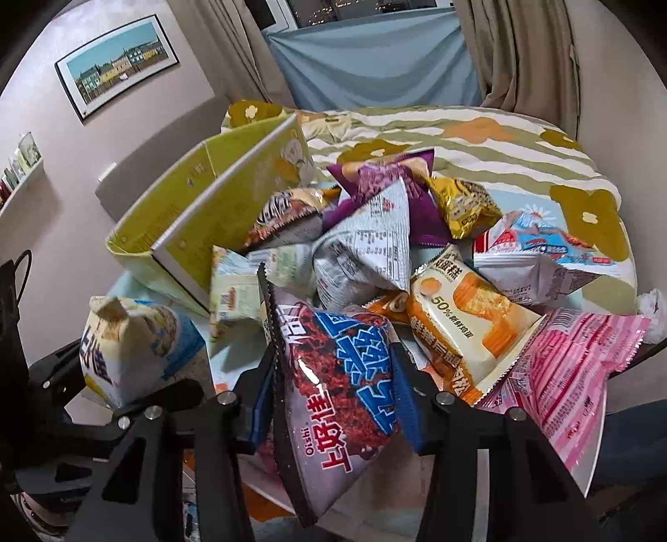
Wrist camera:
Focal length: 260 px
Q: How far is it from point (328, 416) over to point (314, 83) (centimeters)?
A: About 180.5cm
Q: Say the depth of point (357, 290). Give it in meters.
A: About 0.200m
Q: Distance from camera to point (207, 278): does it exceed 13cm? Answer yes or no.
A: Yes
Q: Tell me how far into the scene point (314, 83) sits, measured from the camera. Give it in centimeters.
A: About 127.4cm
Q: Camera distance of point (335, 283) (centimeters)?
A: About 20.3cm
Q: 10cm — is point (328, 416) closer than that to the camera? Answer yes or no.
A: Yes
